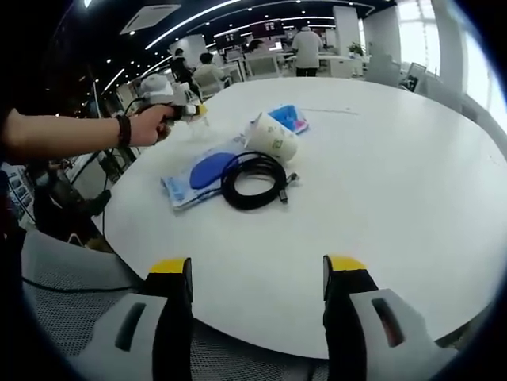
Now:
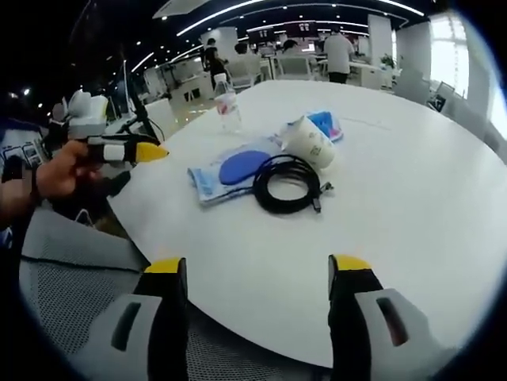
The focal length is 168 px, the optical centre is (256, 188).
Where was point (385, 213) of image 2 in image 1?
[357, 194]
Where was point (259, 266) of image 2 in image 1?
[233, 262]
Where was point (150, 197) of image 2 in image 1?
[130, 211]
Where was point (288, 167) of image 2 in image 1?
[254, 163]
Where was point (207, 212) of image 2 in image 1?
[181, 217]
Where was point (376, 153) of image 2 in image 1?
[344, 138]
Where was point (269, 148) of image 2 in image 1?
[236, 149]
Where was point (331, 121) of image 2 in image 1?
[295, 113]
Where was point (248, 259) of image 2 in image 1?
[222, 256]
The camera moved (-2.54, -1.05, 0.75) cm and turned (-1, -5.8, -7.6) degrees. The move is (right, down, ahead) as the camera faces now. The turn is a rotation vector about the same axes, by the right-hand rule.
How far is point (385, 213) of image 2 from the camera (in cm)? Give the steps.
In image 1: (357, 194)
Lens distortion: too large to triangulate
Depth ~ 20.2 cm
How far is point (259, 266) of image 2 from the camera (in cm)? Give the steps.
In image 1: (233, 262)
Lens distortion: too large to triangulate
Depth ~ 19.4 cm
